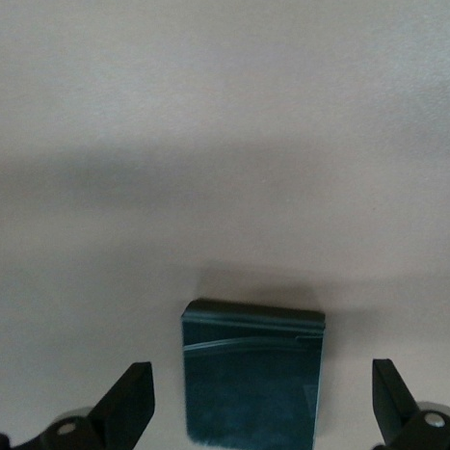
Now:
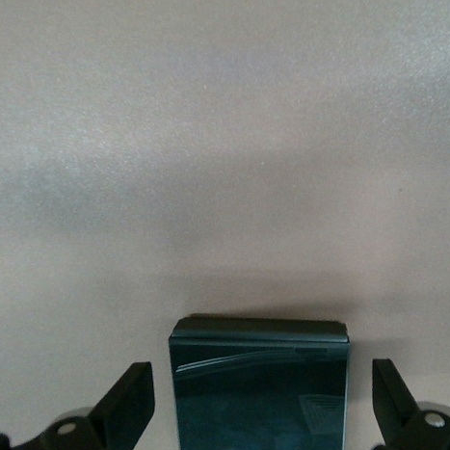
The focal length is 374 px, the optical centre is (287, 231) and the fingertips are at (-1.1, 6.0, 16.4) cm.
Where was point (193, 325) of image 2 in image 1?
[202, 306]
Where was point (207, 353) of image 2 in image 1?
[214, 332]
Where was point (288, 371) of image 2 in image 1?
[278, 349]
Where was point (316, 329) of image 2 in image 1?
[303, 314]
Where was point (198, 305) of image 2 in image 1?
[207, 290]
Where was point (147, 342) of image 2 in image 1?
[163, 318]
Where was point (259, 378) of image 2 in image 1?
[255, 355]
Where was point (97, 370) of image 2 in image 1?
[121, 339]
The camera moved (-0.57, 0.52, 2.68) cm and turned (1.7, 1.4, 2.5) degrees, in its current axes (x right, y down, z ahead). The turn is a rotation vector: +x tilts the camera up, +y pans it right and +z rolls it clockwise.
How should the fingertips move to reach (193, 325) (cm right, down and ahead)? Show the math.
Match in image 1: (202, 306)
Lens distortion: small
With the camera's turn undone = (202, 306) rotated by (-1.7, -1.4, -2.5) degrees = (195, 322)
Disparity in y = 322 - 325 = -3 px, too small to triangulate
Depth by eye: about 15.3 cm
Right of the camera = (x - centre x) * depth / focal length = (193 - 287) * 15.3 / 374 = -3.8 cm
Down from the camera = (y - centre y) * depth / focal length = (325 - 231) * 15.3 / 374 = 3.8 cm
Offset = (right, down, depth) - fingertips = (-3.8, 3.8, 15.3) - (-1.1, 6.0, 16.4) = (-2.7, -2.2, -1.1) cm
Between the fingers? no
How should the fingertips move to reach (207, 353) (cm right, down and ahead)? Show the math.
Match in image 1: (214, 332)
Lens distortion: small
With the camera's turn undone = (214, 332) rotated by (-1.7, -1.4, -2.5) degrees = (209, 348)
Disparity in y = 348 - 353 = -5 px, too small to triangulate
Depth by eye: about 14.4 cm
Right of the camera = (x - centre x) * depth / focal length = (207 - 287) * 14.4 / 374 = -3.1 cm
Down from the camera = (y - centre y) * depth / focal length = (353 - 231) * 14.4 / 374 = 4.7 cm
Offset = (right, down, depth) - fingertips = (-3.1, 4.7, 14.4) - (-1.1, 6.0, 16.4) = (-2.0, -1.3, -2.0) cm
Between the fingers? maybe
